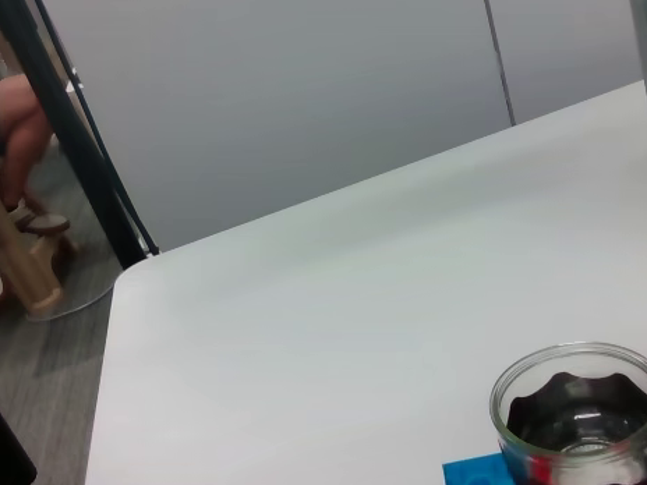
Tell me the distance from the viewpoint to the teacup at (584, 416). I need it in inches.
15.7 in
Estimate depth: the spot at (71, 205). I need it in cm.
281.9 cm
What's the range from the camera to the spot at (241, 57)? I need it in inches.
30.2 in
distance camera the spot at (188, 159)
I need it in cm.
82.2 cm
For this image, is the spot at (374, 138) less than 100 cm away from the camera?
Yes
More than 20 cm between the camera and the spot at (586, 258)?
Yes
